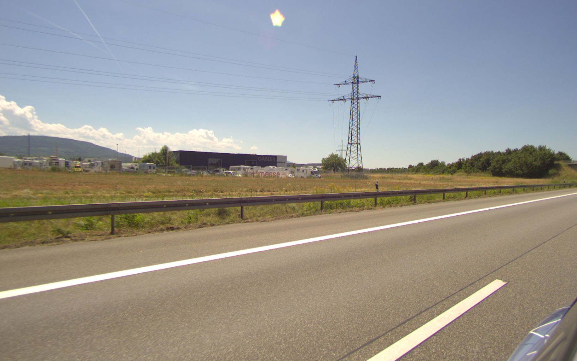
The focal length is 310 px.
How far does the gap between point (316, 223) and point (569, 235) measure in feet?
21.2

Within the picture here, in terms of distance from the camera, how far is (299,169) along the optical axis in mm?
77155

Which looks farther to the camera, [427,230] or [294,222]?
[294,222]

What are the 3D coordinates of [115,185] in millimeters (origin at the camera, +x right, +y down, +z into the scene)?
(-9374, 270, 16970)

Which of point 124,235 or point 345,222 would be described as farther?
point 345,222

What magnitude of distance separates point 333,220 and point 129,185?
12.6 meters

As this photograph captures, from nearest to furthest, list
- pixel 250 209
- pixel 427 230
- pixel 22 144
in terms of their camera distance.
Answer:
1. pixel 22 144
2. pixel 427 230
3. pixel 250 209

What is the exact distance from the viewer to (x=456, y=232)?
324 inches

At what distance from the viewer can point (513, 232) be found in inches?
324

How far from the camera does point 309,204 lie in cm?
1516

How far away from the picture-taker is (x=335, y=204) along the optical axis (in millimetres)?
16618

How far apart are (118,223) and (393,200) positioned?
15.4 metres

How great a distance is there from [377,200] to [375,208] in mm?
4449

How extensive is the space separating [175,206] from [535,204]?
57.9ft

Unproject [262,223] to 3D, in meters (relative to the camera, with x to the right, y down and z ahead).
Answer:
(-0.81, 1.30, 9.80)

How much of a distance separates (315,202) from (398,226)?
6.75m

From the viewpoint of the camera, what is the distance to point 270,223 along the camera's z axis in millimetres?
9833

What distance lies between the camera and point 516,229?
8.88 meters

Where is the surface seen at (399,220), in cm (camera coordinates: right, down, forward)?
(371, 128, 1048)

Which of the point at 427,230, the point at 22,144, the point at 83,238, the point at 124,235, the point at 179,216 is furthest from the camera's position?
the point at 179,216

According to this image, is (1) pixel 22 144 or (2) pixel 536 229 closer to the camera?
(1) pixel 22 144

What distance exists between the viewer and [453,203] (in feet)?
56.0

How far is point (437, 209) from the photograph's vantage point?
1408cm
